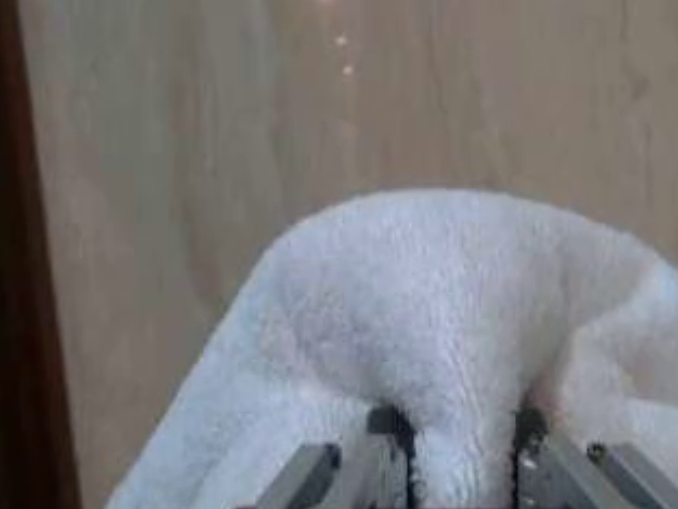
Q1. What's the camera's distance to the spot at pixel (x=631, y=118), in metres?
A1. 0.475 m

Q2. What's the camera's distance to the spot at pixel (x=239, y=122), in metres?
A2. 0.512 m

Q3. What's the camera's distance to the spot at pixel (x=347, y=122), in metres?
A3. 0.501 m

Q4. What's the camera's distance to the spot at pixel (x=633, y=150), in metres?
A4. 0.475 m

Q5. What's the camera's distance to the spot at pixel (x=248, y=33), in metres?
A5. 0.512 m

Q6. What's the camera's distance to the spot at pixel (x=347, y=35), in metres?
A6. 0.503 m

